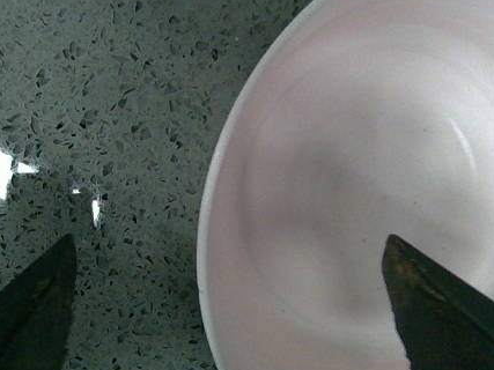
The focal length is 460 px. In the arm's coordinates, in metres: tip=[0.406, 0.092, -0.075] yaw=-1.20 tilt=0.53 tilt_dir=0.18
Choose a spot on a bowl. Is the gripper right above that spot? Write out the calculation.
Bowl: pixel (395, 113)
Where the gripper would land: (202, 226)
Gap right in the image ≈ 0.052 m
Gap up in the image ≈ 0.032 m
Image right, in the arm's axes = (cos(yaw), sin(yaw)) = (cos(-1.20), sin(-1.20)) = (0.362, -0.932)
Image up, in the arm's axes = (-sin(yaw), cos(yaw)) = (0.932, 0.362)
Move = gap right × image right + gap up × image up = 0.052 × (0.362, -0.932) + 0.032 × (0.932, 0.362) = (0.049, -0.037) m
New position = tip + move = (0.406, 0.092) + (0.049, -0.037) = (0.455, 0.055) m
Distance to move = √(0.049² + (-0.037)²) = 0.061 m
Lined up (within 0.02 m)? 0.061 ≥ 0.02, so no
